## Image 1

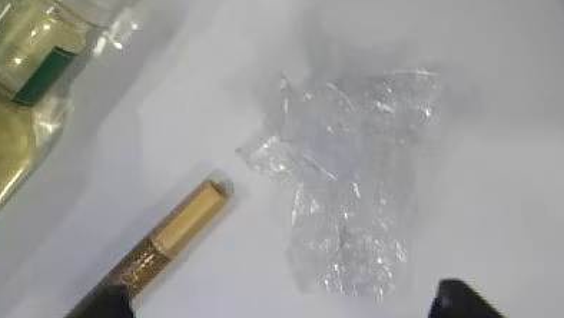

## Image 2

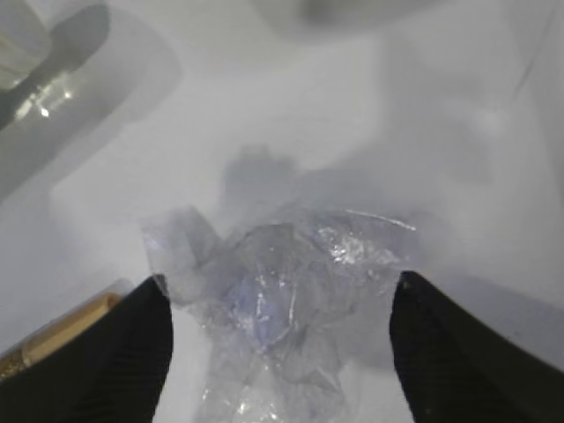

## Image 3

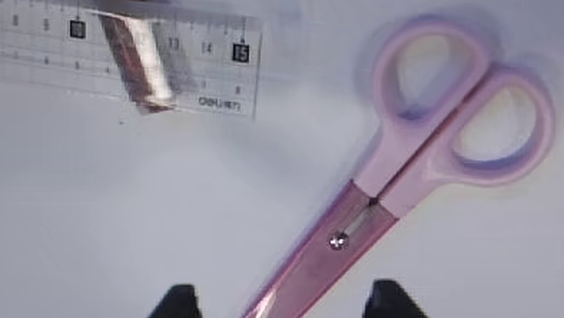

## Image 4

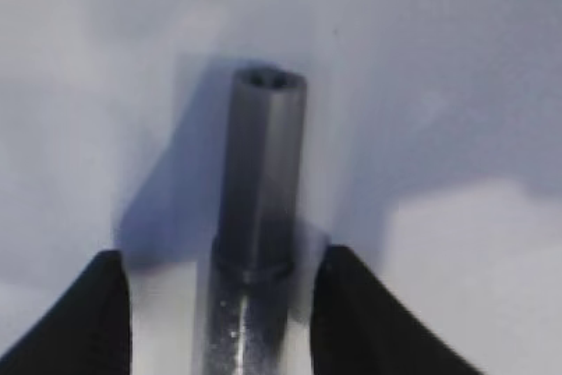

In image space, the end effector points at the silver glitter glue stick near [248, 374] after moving down.
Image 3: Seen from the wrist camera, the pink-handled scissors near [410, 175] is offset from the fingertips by 4.0 centimeters right.
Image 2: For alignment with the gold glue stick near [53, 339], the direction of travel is left.
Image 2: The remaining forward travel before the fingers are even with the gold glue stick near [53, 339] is 1.1 centimeters.
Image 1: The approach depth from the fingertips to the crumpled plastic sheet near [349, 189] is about 13.8 centimeters.
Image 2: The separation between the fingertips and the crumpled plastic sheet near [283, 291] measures 0.6 centimeters.
